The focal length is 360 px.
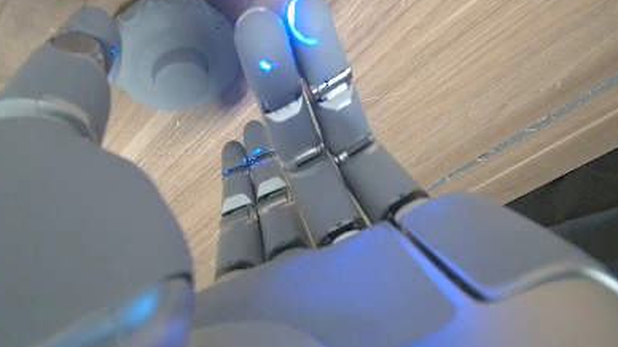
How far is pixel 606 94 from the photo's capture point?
15.62 inches

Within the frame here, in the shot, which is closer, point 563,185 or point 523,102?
point 523,102

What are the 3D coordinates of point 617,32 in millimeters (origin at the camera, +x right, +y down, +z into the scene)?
(242, -103, 305)

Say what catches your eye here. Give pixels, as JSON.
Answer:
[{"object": "ring", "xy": [177, 54]}]

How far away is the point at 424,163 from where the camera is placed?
0.391 m

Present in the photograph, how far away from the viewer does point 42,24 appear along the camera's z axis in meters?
0.141

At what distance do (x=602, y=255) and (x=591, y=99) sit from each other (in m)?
0.272

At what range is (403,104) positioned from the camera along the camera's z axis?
0.285 metres

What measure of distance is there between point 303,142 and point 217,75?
76mm

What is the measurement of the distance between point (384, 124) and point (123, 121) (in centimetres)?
19.9

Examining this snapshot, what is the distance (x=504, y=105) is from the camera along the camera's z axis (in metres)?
0.343

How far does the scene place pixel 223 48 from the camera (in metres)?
0.161

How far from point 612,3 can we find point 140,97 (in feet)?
1.051

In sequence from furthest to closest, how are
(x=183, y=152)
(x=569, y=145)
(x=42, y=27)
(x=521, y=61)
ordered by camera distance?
(x=569, y=145), (x=521, y=61), (x=183, y=152), (x=42, y=27)

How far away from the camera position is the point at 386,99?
0.892 ft

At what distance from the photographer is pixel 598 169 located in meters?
0.584

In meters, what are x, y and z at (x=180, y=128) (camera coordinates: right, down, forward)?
(-0.083, -0.027, 0.221)

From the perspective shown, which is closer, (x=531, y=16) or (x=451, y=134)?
(x=531, y=16)
